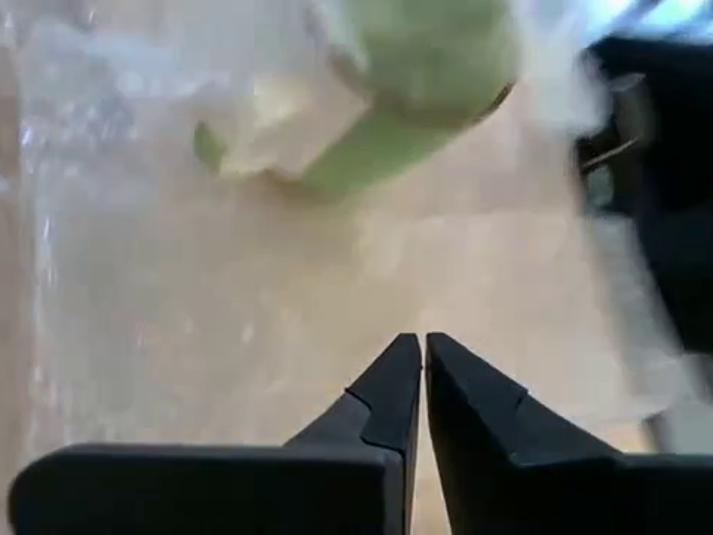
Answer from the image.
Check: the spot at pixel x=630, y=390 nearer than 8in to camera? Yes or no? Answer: No.
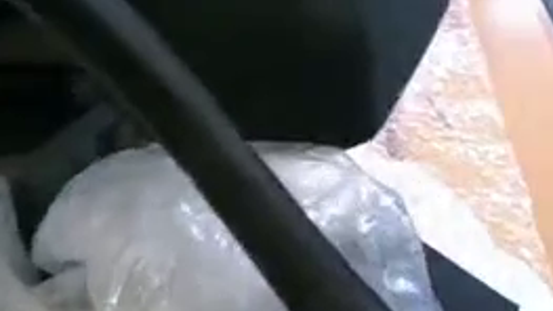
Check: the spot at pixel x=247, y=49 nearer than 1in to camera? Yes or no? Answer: No.
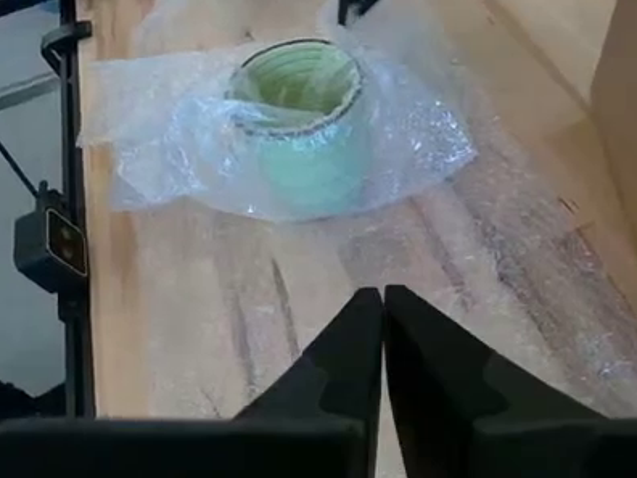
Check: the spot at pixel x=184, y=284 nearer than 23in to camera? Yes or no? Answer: Yes.
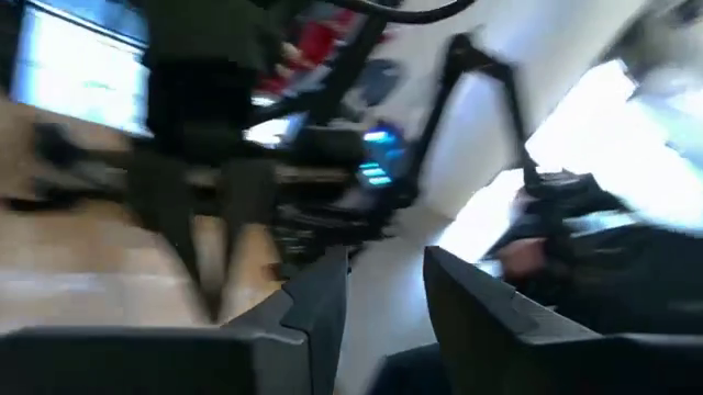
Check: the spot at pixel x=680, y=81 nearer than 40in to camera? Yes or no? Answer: No.
